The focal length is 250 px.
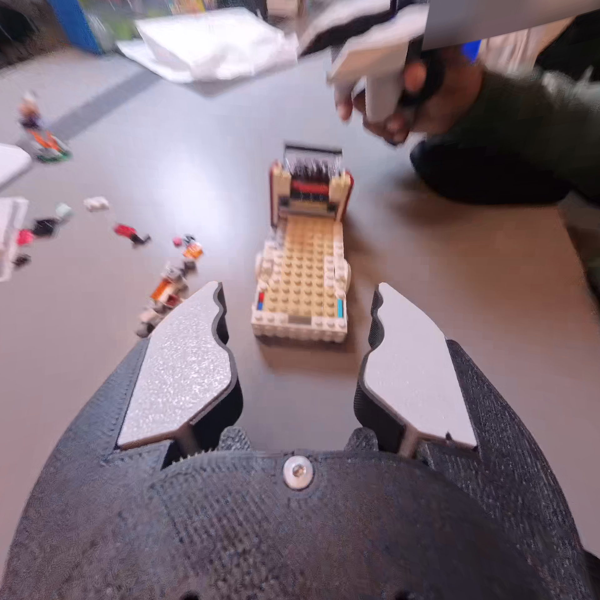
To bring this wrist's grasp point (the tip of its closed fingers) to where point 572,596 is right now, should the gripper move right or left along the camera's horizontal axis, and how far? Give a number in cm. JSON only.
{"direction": "right", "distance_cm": 4.3}

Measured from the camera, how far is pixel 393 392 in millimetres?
70

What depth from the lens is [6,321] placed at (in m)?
0.171

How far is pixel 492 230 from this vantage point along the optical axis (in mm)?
265

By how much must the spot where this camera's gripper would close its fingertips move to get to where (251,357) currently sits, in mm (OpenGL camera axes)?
(-33, -48, -29)

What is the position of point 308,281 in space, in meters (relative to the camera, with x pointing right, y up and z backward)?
(0.006, 0.013, -0.183)

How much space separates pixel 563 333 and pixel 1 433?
0.385 m

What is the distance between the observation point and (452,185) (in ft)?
0.920

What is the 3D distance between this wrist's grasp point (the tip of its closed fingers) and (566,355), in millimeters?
217

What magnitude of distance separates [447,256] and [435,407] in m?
0.215

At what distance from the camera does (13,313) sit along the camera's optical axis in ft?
0.572

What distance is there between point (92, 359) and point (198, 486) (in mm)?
163

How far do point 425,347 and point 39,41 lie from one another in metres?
2.671

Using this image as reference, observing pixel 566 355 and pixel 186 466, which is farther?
pixel 566 355

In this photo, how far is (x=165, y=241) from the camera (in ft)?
0.723

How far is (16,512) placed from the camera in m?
0.122

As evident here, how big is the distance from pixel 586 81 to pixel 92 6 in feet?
4.225

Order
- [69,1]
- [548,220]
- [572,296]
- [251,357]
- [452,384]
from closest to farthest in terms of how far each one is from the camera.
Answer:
[452,384], [251,357], [572,296], [548,220], [69,1]

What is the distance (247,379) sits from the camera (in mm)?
165

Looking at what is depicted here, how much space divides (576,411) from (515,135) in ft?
0.886

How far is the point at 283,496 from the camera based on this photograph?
4.6cm

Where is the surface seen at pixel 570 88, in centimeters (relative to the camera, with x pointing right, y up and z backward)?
(26.3, 20.5, -24.5)

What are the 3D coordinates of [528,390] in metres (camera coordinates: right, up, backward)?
(0.160, -0.064, -0.176)

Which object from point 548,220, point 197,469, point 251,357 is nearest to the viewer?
point 197,469

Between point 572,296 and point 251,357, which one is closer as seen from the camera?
point 251,357

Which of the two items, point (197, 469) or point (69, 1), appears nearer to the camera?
point (197, 469)

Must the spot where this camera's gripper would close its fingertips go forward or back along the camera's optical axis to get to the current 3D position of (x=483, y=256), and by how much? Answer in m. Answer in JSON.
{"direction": "forward", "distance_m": 0.099}
